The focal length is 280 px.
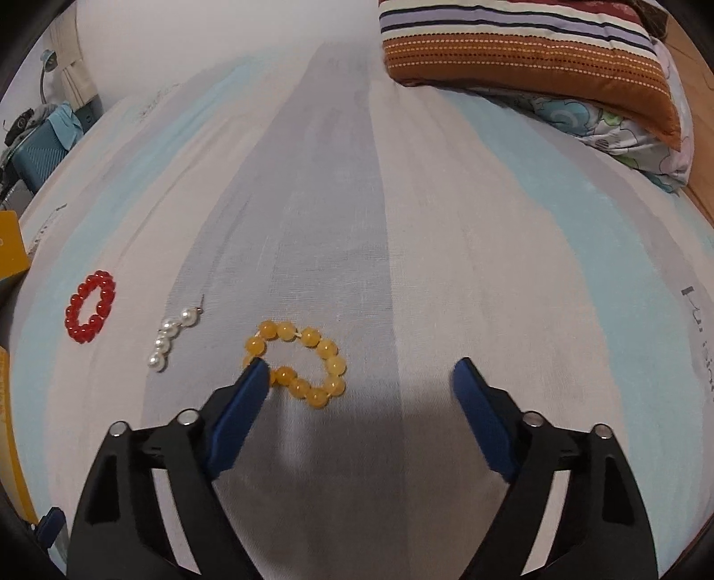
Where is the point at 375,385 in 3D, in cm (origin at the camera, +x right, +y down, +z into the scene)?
(0.5, 4.6, 12.9)

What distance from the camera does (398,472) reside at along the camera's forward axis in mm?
105

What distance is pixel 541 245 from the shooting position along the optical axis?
18.2cm

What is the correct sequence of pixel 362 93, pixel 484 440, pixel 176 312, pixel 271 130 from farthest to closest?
pixel 362 93 > pixel 271 130 > pixel 176 312 > pixel 484 440

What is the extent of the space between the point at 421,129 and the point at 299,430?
0.344 m

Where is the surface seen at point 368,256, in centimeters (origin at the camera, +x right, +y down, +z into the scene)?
(0.2, -2.2, 17.4)

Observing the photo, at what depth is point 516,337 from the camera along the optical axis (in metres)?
0.141

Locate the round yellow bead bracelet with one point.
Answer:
[296,366]

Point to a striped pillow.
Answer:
(526, 45)

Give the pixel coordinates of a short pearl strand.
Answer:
(162, 343)

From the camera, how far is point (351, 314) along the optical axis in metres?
0.151

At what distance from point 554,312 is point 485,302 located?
0.171ft

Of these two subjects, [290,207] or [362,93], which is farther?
[362,93]

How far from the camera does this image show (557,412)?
11.4 centimetres

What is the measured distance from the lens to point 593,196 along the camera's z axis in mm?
233

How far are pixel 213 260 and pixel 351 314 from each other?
10.8 cm

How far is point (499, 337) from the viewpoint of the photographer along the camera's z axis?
14.1 cm

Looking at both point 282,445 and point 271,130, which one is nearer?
point 282,445

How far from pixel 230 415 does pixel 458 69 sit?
0.604 meters

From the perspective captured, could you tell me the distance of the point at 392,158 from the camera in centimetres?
25.1
